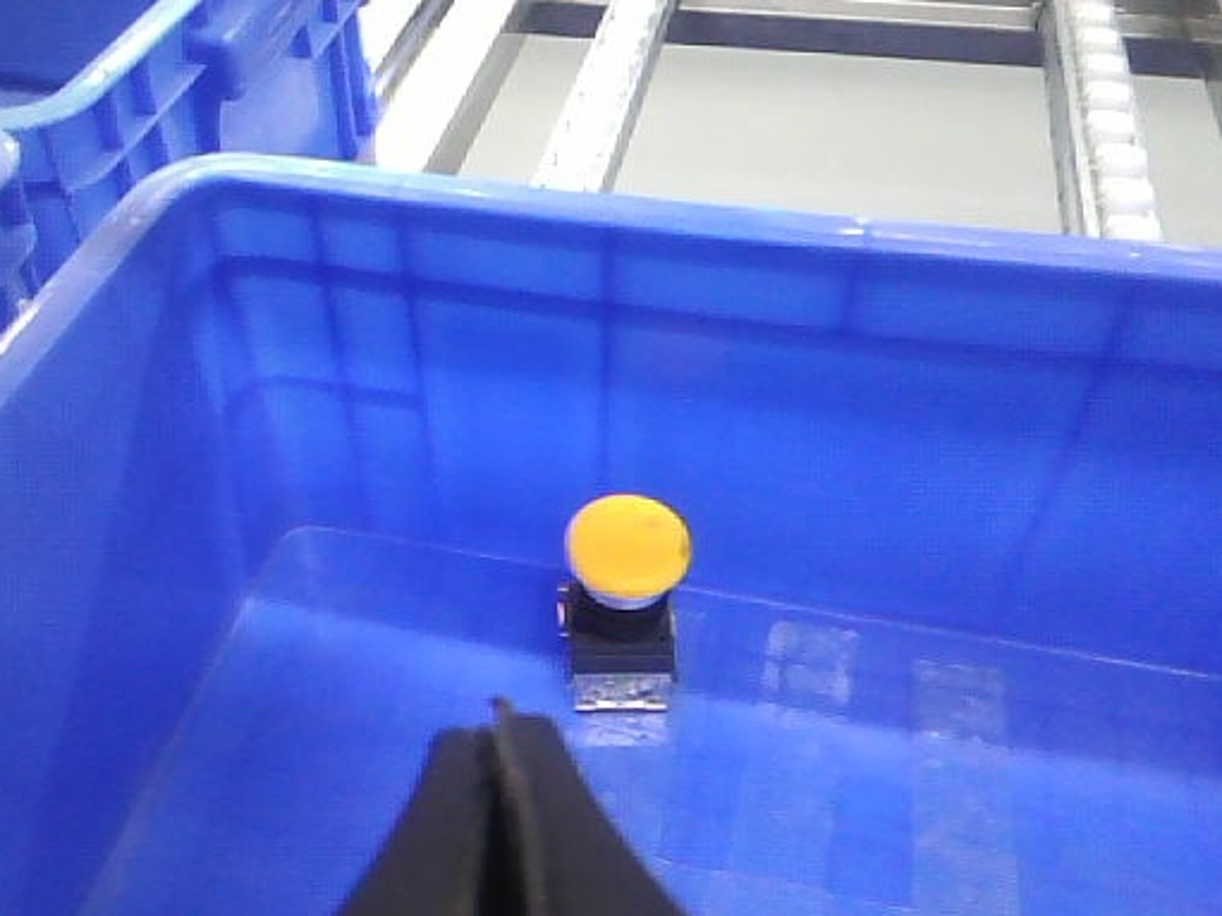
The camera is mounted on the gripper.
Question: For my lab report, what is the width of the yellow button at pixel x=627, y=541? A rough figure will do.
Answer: 4 cm

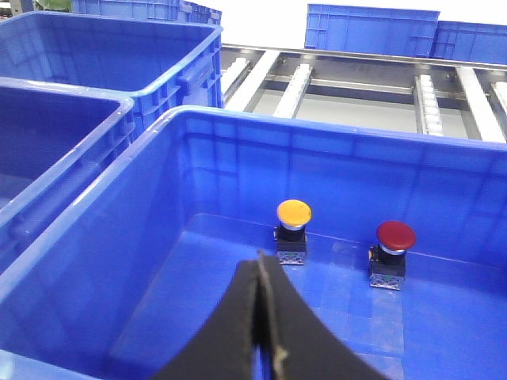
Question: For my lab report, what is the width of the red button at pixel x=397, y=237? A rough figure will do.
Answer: 4 cm

